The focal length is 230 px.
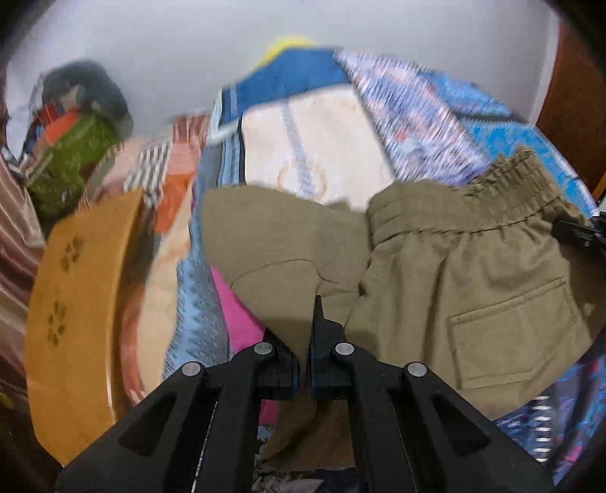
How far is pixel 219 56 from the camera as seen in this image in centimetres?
75.2

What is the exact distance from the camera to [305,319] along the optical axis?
0.318 ft

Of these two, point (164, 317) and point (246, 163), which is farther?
point (246, 163)

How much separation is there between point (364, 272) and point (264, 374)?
9.6 cm

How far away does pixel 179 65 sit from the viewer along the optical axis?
71.9 centimetres

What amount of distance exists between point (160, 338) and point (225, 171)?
0.619 ft

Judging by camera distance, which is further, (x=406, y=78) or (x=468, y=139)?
(x=406, y=78)

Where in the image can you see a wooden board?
(76,303)

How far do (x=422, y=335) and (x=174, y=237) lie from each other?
285mm

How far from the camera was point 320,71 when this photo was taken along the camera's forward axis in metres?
0.280

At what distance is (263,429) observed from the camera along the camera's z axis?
0.387ft

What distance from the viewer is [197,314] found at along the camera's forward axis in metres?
0.183

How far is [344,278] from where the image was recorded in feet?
0.457

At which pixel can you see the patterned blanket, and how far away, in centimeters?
(424, 113), 24.5 centimeters

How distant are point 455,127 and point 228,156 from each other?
1.030 feet

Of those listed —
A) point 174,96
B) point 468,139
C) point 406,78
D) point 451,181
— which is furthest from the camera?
point 174,96

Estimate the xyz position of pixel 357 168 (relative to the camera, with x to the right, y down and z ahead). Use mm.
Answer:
(58, -81, 236)

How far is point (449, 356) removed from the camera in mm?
109

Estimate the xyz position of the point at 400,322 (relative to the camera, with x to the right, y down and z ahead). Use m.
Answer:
(0.057, 0.046, 0.123)
